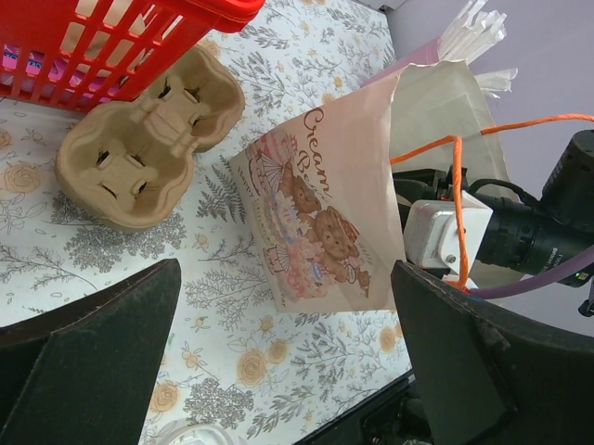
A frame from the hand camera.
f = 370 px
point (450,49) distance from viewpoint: 59.2 centimetres
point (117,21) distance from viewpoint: 23.4 centimetres
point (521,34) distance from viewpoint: 64.0 centimetres
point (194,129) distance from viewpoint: 41.2 centimetres
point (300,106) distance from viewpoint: 57.0 centimetres
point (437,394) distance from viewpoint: 10.5 centimetres
